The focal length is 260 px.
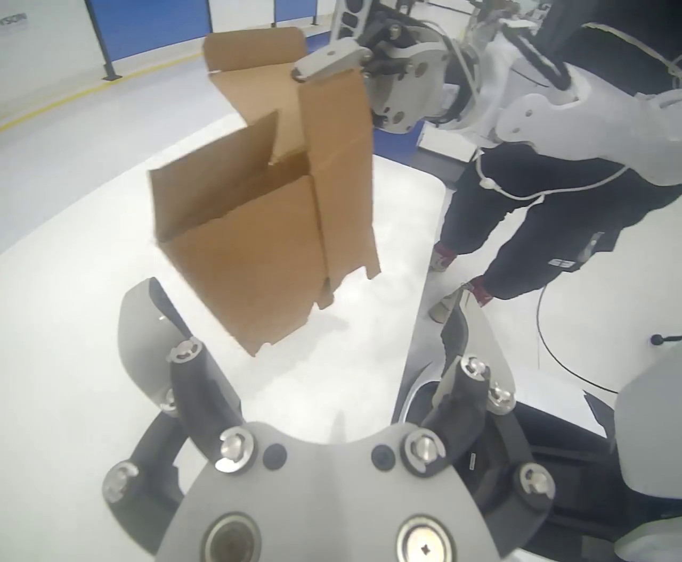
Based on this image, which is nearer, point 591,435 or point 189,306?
point 189,306

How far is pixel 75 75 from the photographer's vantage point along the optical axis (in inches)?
81.79

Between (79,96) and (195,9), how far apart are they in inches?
67.38

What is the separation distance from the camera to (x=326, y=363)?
1.022ft

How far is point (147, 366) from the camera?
0.08 metres

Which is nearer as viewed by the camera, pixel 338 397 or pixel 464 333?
pixel 464 333

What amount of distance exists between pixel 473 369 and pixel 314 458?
0.175ft

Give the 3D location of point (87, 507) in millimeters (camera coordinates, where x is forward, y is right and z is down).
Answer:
(204, -223, 208)

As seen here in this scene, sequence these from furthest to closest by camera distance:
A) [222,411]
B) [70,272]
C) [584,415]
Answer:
[584,415], [70,272], [222,411]

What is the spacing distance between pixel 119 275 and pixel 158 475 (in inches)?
15.01

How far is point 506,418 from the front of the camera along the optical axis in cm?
7.5

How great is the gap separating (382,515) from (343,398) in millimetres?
259

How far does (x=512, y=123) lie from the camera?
25.2 centimetres

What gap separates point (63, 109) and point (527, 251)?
3.43m

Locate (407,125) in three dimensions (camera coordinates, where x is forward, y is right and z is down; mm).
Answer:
(225, 69, -140)

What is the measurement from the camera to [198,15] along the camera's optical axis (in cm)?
272.6

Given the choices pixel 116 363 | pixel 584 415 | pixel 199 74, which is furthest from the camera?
pixel 199 74

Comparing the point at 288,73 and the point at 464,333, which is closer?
the point at 464,333

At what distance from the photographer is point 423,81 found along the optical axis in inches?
7.64

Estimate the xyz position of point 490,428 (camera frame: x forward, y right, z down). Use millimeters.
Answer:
(74, 48, 45)

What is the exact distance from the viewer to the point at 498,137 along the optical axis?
27.5 cm

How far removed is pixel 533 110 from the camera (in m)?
0.24

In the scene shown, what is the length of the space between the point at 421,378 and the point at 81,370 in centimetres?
75.9
